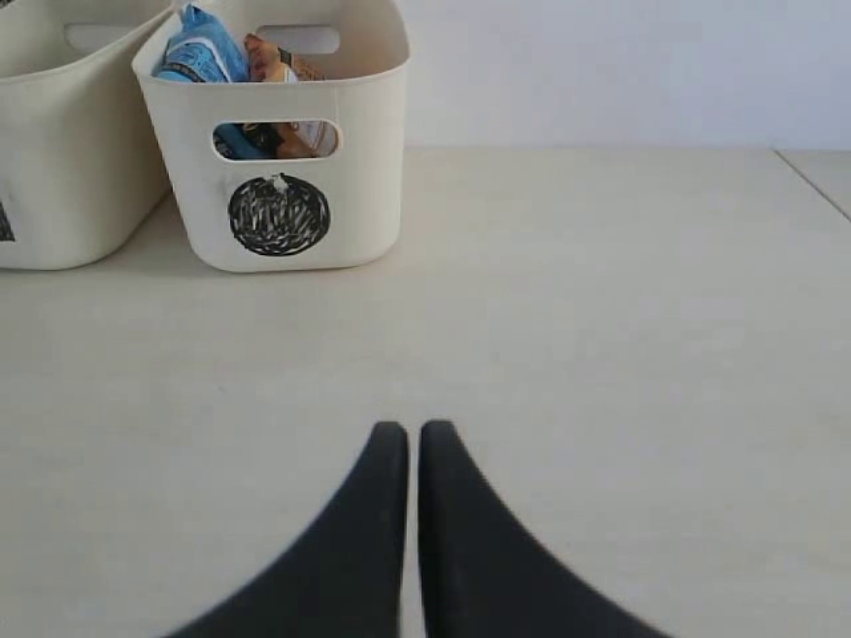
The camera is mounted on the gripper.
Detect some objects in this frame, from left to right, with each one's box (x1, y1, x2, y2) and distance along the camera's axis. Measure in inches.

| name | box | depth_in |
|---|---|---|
| white plastic bin | [0, 0, 172, 270] | 17.5 |
| white plastic bin | [133, 0, 410, 272] | 17.7 |
| blue snack bag | [156, 4, 269, 160] | 18.5 |
| orange snack bag | [245, 35, 339, 160] | 20.7 |

